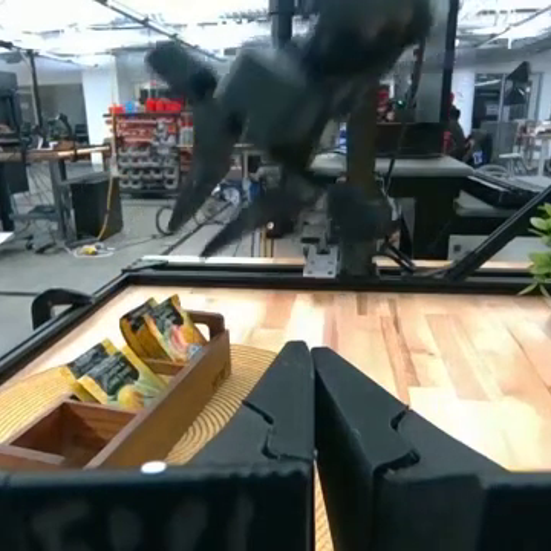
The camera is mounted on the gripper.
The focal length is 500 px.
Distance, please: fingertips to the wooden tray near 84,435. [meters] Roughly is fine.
The gap is 0.32 meters.

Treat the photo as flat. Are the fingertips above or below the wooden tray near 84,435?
In the photo, the fingertips are above the wooden tray near 84,435.

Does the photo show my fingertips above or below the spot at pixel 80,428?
The fingertips appear above the spot at pixel 80,428 in the photo.

